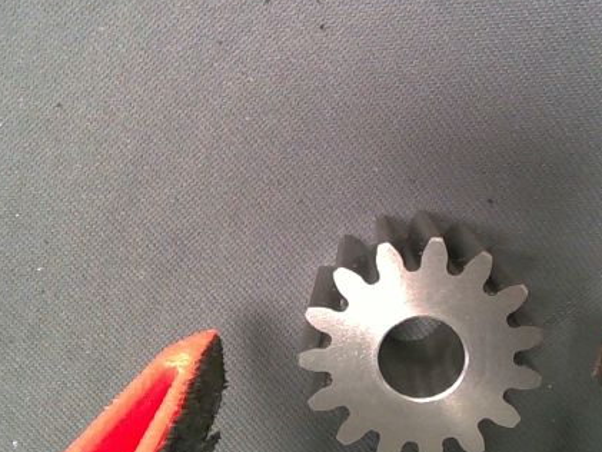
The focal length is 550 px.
mat (x, y)	(117, 39)
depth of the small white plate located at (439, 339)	not in this picture
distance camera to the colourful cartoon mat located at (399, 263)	not in view
